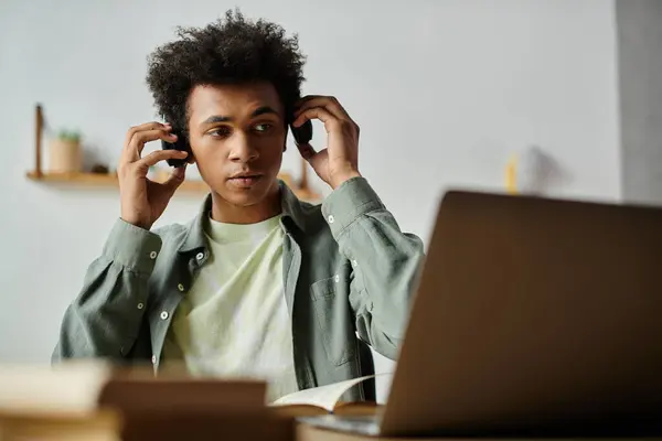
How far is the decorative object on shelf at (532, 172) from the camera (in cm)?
338.1
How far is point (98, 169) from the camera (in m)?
3.055
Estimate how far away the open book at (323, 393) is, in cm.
64.4
